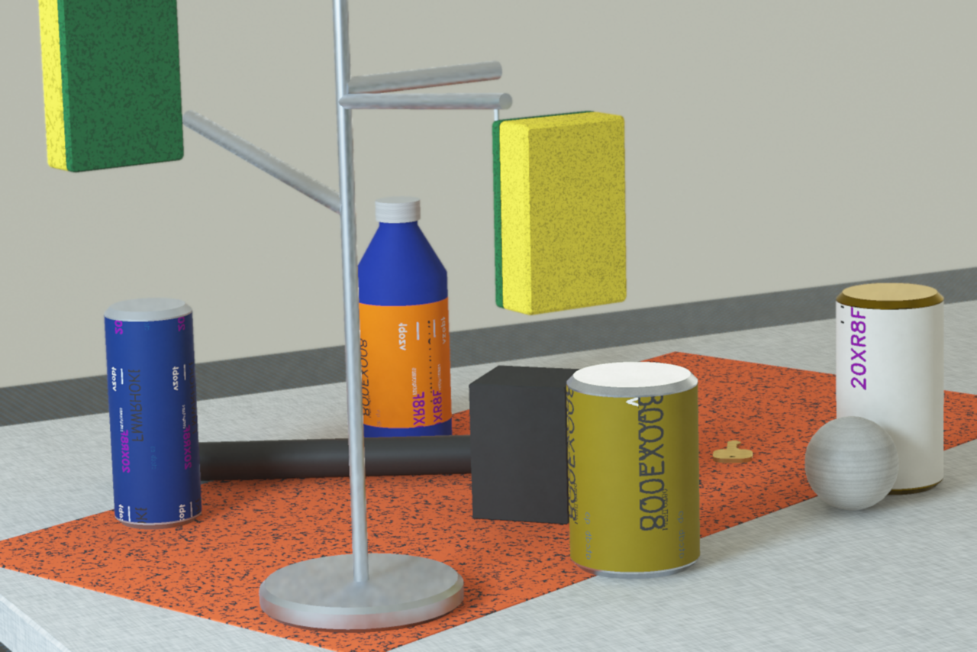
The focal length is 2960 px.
Operator: Depth comparison between the can at (633, 469) and the key at (733, 453): which is farther? Answer in a sentence.
Robot: The key, it's more distant.
Operator: Report the depth value at the box at (520, 444). Use metres. No need to be exact. Tell me briefly.
Robot: Close to 1.8 metres.
Operator: How much depth separates the surface at (116, 399) from the surface at (88, 381) (metres)? No need to be exact. Tell me briefly.
Robot: Something like 4.7 metres.
Operator: please estimate depth for the ball at (851, 463)
Use metres. No need to be exact. Answer in a sentence.
Robot: I'd estimate 1.8 metres.
Operator: depth of the surface at (443, 441)
Use metres. No need to be exact. Answer in a sentence.
Robot: I'd say 1.9 metres.
Operator: From the camera's point of view, is the surface at (115, 324) more than 4.2 metres away?
Robot: no
Operator: Which sits closer to the camera, the surface at (204, 393) or the surface at (162, 388), in this frame? Answer in a sentence.
Robot: Pretty sure it's the surface at (162, 388).
